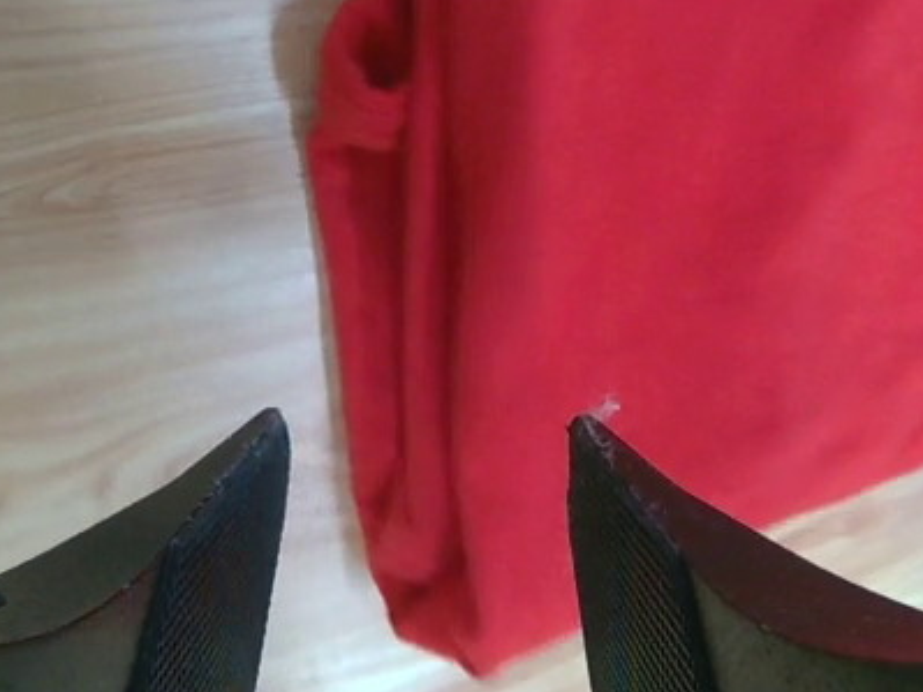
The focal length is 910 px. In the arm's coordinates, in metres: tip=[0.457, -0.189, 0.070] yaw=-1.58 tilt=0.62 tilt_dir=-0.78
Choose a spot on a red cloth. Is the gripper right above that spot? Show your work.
Red cloth: at (736, 112)
Going straight down, the gripper lands at: (310, 312)
Error right in the image: about 0.086 m
Error up in the image: about 0.042 m
Image right, in the arm's axes = (cos(yaw), sin(yaw)) = (cos(-1.58), sin(-1.58)) = (-0.009, -1.000)
Image up, in the arm's axes = (-sin(yaw), cos(yaw)) = (1.000, -0.009)
Move = error right * image right + error up * image up = 0.086 * (-0.009, -1.000) + 0.042 * (1.000, -0.009) = (0.041, -0.086) m
Target = tip + move = (0.457, -0.189) + (0.041, -0.086) = (0.498, -0.275) m
Distance to move = sqrt(0.041^2 + (-0.086)^2) = 0.095 m
Lined up (within 0.02 m)? 0.095 >= 0.02, so no
